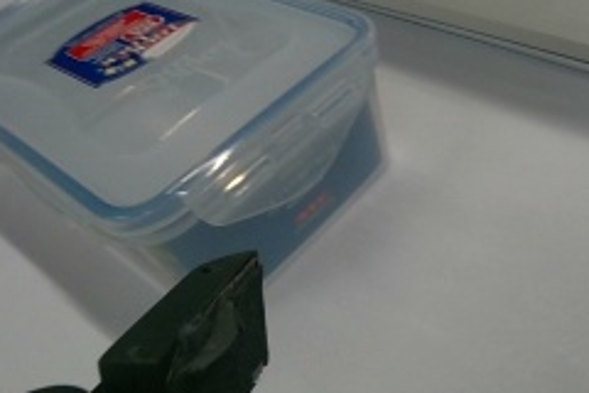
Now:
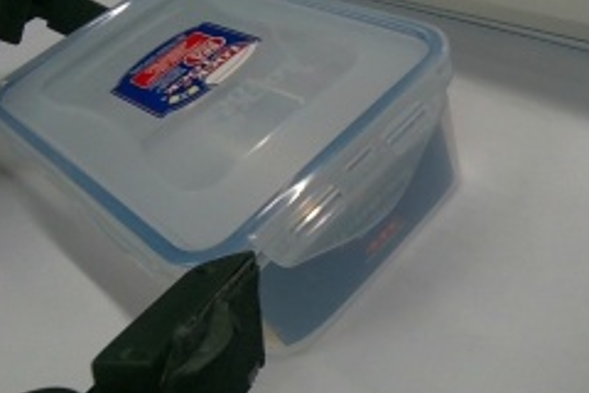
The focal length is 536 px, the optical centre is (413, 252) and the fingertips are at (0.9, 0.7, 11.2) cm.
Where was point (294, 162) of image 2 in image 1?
[225, 130]
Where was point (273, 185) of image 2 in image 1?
[204, 149]
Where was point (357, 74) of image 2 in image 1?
[288, 53]
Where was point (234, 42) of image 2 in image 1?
[172, 21]
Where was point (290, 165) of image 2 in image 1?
[221, 133]
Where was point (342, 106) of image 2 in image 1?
[273, 81]
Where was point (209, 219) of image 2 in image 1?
[141, 179]
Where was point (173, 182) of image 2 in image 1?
[106, 146]
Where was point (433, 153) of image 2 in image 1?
[360, 130]
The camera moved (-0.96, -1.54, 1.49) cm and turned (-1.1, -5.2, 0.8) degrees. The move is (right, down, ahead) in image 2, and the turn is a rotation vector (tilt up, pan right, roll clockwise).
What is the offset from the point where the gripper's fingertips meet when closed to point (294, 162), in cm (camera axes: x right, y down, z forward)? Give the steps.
Match in image 1: (225, 130)
Lens distortion: small
With the camera's turn undone = (225, 130) rotated by (1.1, 5.2, -0.8) degrees = (276, 125)
Shift in y = 125 − 162 = -37 px
Pixels from centre = 125 − 252 = -127 px
Depth = (focal length × move down − pixels from centre × move ahead) / shift = (536 × (-1.54) − (-127) × 1.49) / (-37) = (-825.44 − (-189.23)) / (-37) = -636.21 / (-37) = 17.2 cm
Right of the camera = (x − centre x) × depth / focal length = (294 − 413) × 17.2 / 536 = -3.8 cm
Down from the camera = (y − centre y) × depth / focal length = (162 − 252) × 17.2 / 536 = -2.9 cm
Offset = (right, down, depth) − fingertips = (-3.8, -2.9, 17.2) − (0.9, 0.7, 11.2) = (-4.7, -3.6, 6.0) cm
Would closing now pinch that exact spot? no
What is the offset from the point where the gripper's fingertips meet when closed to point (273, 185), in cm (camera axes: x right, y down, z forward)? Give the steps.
Match in image 1: (204, 149)
Lens distortion: small
With the camera's turn undone = (204, 149) rotated by (1.1, 5.2, -0.8) degrees = (256, 144)
Shift in y = 144 − 185 = -41 px
Pixels from centre = 144 − 252 = -108 px
Depth = (focal length × move down − pixels from centre × move ahead) / shift = (536 × (-1.54) − (-108) × 1.49) / (-41) = (-825.44 − (-160.92)) / (-41) = -664.52 / (-41) = 16.2 cm
Right of the camera = (x − centre x) × depth / focal length = (273 − 413) × 16.2 / 536 = -4.2 cm
Down from the camera = (y − centre y) × depth / focal length = (185 − 252) × 16.2 / 536 = -2.0 cm
Offset = (right, down, depth) − fingertips = (-4.2, -2.0, 16.2) − (0.9, 0.7, 11.2) = (-5.1, -2.7, 5.0) cm
Would closing now pinch that exact spot? no
